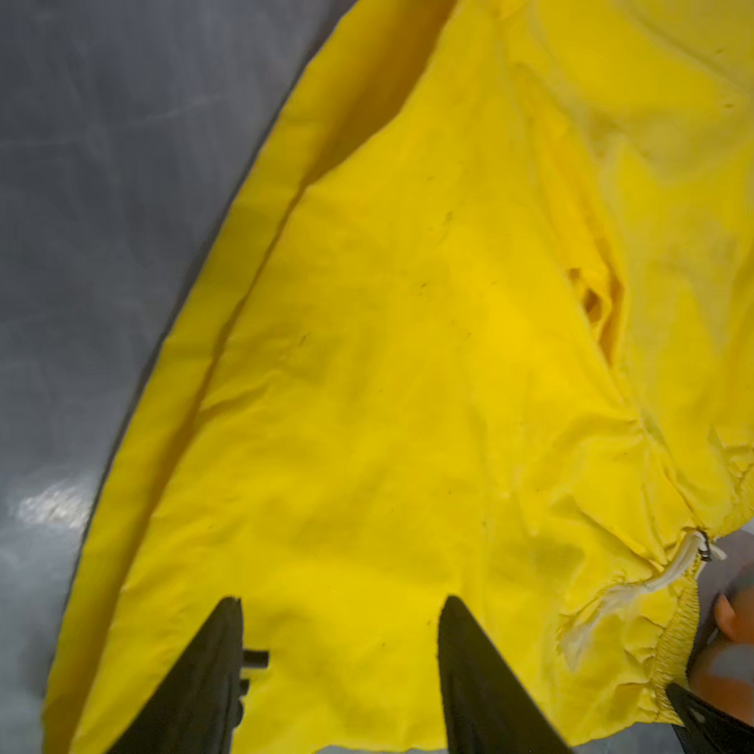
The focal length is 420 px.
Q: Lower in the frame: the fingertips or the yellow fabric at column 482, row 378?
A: The fingertips are lower in the frame.
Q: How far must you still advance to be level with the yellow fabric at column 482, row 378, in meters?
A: Roughly 0.129 meters.
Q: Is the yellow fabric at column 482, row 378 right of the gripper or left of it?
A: It's right for the yellow fabric at column 482, row 378.
